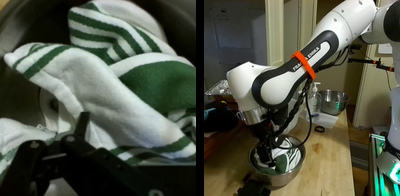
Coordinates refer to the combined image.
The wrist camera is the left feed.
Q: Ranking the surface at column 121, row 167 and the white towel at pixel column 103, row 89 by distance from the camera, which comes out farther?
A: the white towel at pixel column 103, row 89
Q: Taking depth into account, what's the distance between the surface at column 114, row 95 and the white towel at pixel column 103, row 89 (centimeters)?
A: about 0.9 cm
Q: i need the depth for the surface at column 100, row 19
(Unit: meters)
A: about 0.164 m
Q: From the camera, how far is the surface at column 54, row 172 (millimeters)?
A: about 115 mm
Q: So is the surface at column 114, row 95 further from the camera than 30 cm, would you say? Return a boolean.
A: false
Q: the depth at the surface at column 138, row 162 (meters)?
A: about 0.150 m
